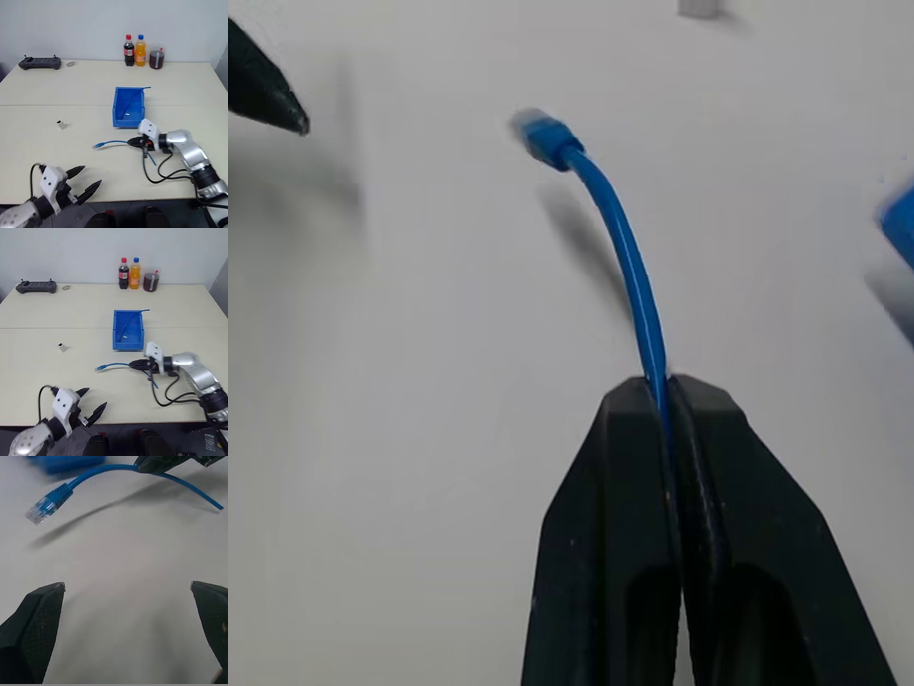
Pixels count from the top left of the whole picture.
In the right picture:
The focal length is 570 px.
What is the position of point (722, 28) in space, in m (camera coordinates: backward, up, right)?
(-0.289, 0.165, 0.080)

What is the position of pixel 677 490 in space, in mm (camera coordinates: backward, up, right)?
(-77, -20, 15)

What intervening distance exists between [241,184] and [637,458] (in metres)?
0.197

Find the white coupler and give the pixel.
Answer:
[700,8]

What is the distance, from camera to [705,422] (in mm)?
75

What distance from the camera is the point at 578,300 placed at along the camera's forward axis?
173 millimetres

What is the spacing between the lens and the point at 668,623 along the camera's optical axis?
0.063m

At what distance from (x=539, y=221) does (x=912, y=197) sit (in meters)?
0.114

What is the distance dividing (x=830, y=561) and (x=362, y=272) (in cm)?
16.6

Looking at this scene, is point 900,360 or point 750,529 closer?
point 750,529

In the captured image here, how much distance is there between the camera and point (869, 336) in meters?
0.169

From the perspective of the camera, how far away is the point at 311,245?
192 mm

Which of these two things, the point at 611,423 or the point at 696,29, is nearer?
the point at 611,423

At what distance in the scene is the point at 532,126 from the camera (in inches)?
6.27

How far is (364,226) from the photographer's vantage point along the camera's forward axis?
198 mm

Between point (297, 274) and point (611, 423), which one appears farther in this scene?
point (297, 274)

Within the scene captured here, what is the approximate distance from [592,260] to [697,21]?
0.188m

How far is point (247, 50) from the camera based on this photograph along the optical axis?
180 mm
